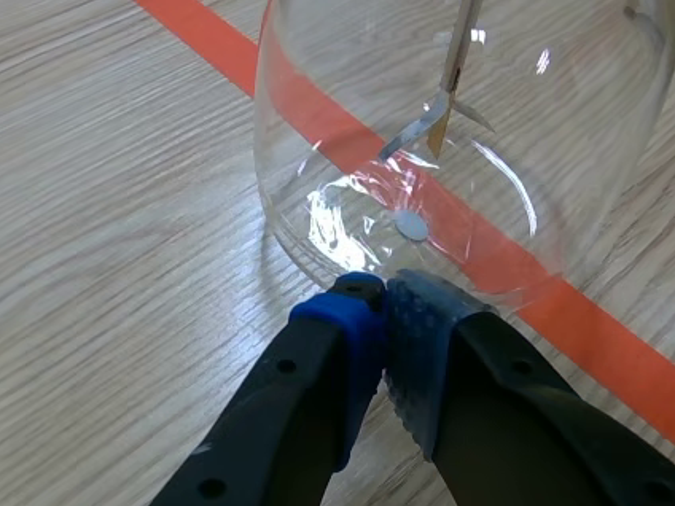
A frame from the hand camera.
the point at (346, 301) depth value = 11.2 centimetres
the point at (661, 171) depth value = 20.7 centimetres
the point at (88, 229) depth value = 18.2 centimetres
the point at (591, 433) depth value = 7.4 centimetres
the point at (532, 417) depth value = 8.0 centimetres
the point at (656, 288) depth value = 17.9 centimetres
